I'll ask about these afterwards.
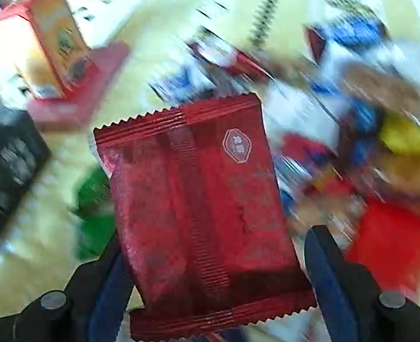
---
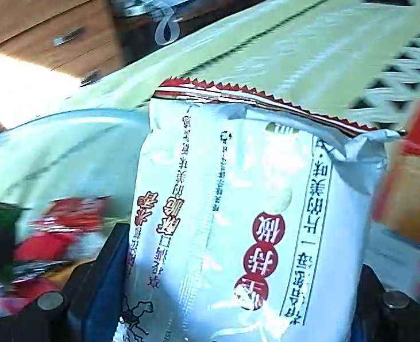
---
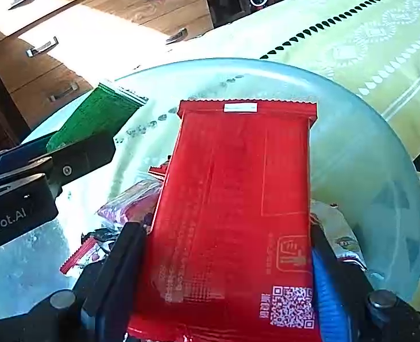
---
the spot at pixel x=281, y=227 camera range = 113 millimetres
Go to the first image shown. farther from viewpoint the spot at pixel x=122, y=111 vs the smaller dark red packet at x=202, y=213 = the spot at pixel x=122, y=111
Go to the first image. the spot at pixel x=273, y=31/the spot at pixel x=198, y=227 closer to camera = the spot at pixel x=198, y=227
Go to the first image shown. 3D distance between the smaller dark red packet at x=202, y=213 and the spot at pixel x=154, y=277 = 24 millimetres
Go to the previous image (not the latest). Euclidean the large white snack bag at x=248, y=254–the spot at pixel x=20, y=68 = 1171 millimetres
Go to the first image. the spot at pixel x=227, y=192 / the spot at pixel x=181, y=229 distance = 17 millimetres
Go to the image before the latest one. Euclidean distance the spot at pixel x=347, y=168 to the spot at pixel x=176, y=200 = 47 millimetres
